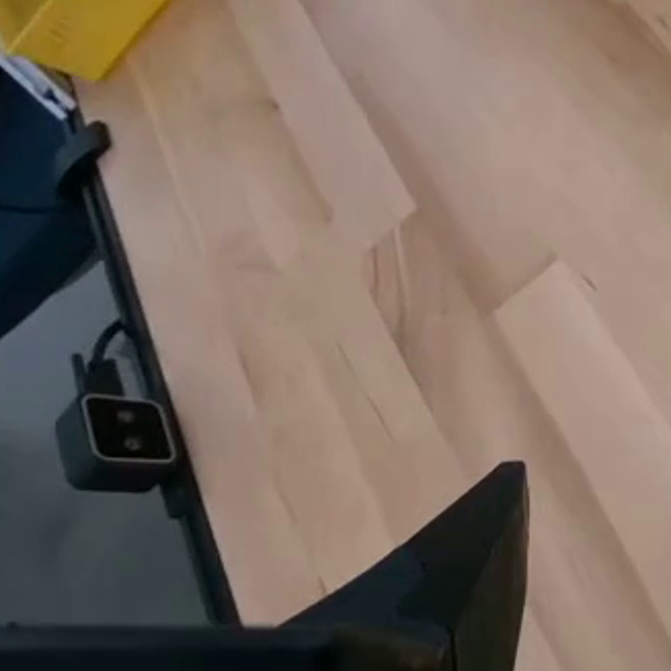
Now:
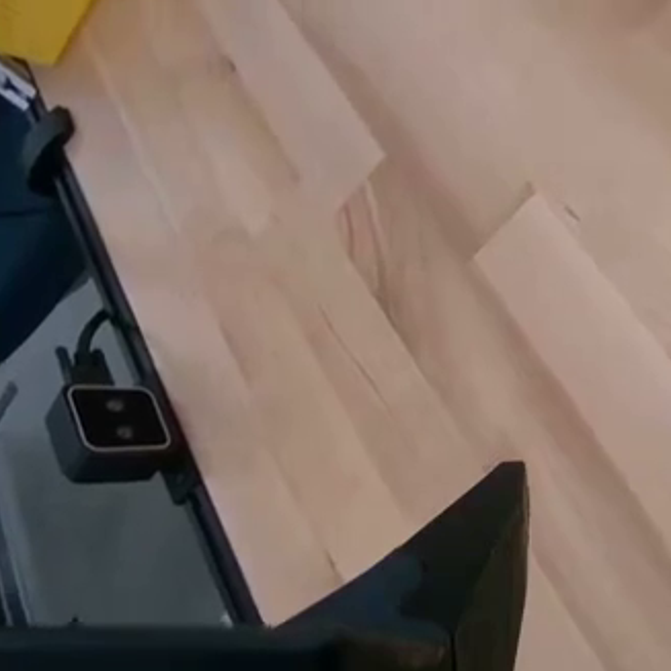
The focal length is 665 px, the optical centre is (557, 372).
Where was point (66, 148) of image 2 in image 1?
[99, 162]
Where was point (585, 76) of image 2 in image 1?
[613, 161]
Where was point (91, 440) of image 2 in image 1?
[101, 449]
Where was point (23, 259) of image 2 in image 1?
[20, 253]
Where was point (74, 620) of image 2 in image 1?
[16, 620]
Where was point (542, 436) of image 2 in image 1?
[543, 488]
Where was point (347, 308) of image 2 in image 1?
[365, 347]
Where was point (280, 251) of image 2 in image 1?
[304, 285]
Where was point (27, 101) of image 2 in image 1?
[65, 112]
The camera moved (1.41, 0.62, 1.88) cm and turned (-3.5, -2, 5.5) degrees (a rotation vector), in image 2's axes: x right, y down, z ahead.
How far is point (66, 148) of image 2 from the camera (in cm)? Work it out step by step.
Match in image 1: (99, 162)
Lens distortion: too large to triangulate
Estimated depth ≈ 46.4 cm
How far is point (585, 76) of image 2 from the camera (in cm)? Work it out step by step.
Match in image 1: (613, 161)
Lens distortion: small
Without the rotation = (613, 161) rotated by (3.5, 2, -5.5) degrees = (615, 109)
Disparity in y = 109 - 76 = 33 px
Pixels from centre = 109 - 372 = -263 px
Depth = (focal length * move down - pixels from centre * move ahead) / disparity = (665 * 0.62 - (-263) * 1.88) / 33 = (412.3 - (-494.44)) / 33 = 906.74 / 33 = 27.5 cm
